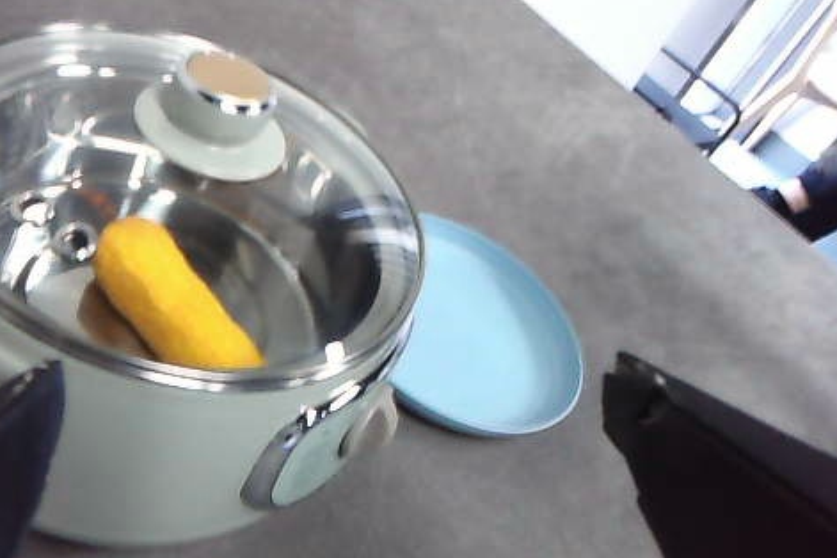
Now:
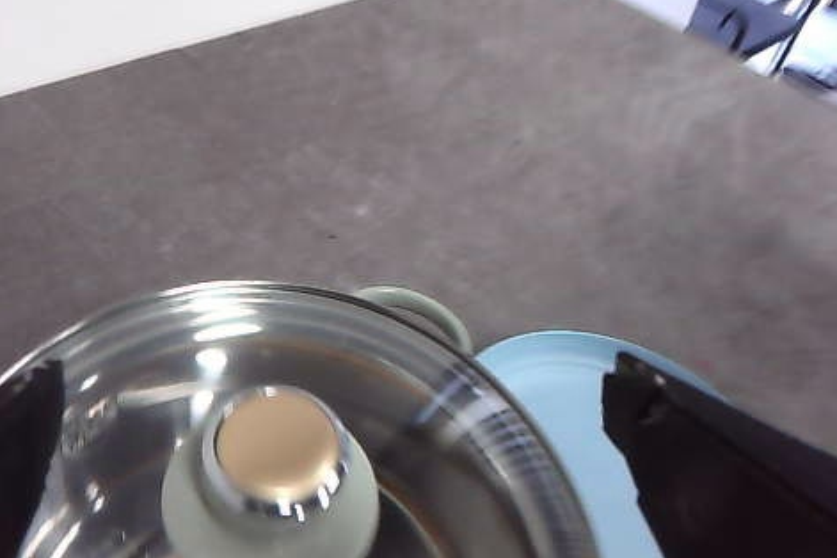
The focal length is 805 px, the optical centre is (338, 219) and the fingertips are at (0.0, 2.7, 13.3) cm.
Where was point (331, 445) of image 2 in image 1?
[264, 93]
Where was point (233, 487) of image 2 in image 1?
[194, 88]
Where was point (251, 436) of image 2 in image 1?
[212, 70]
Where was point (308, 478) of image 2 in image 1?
[243, 99]
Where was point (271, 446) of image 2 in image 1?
[225, 79]
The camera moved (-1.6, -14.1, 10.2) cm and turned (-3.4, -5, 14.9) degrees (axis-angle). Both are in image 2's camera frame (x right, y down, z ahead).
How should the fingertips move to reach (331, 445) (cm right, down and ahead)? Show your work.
In image 1: (264, 93)
Lens distortion: small
Corrected for the turn = (264, 93) rotated by (3.4, 5, -14.9) degrees = (297, 59)
Parallax in y = 59 - 445 = -386 px
Pixels from centre = 59 - 219 = -160 px
Depth = (focal length * move down - pixels from centre * move ahead) / parallax = (805 * (-14.1) - (-160) * 10.2) / (-386) = (-11350.5 - (-1632)) / (-386) = -9718.5 / (-386) = 25.2 cm
Right of the camera = (x - centre x) * depth / focal length = (331 - 338) * 25.2 / 805 = -0.2 cm
Down from the camera = (y - centre y) * depth / focal length = (445 - 219) * 25.2 / 805 = 7.1 cm
Offset = (right, down, depth) - fingertips = (-0.2, 7.1, 25.2) - (0.0, 2.7, 13.3) = (-0.2, 4.4, 11.9) cm
Would the fingertips close on that exact spot? no
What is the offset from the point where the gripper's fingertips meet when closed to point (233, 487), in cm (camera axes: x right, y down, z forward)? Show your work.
In image 1: (194, 88)
Lens distortion: small
Corrected for the turn = (194, 88) rotated by (3.4, 5, -14.9) degrees = (229, 74)
Parallax in y = 74 - 487 = -413 px
Pixels from centre = 74 - 219 = -145 px
Depth = (focal length * move down - pixels from centre * move ahead) / parallax = (805 * (-14.1) - (-145) * 10.2) / (-413) = (-11350.5 - (-1479)) / (-413) = -9871.5 / (-413) = 23.9 cm
Right of the camera = (x - centre x) * depth / focal length = (233 - 338) * 23.9 / 805 = -3.1 cm
Down from the camera = (y - centre y) * depth / focal length = (487 - 219) * 23.9 / 805 = 8.0 cm
Offset = (right, down, depth) - fingertips = (-3.1, 8.0, 23.9) - (0.0, 2.7, 13.3) = (-3.1, 5.3, 10.6) cm
Would the fingertips close on that exact spot? no
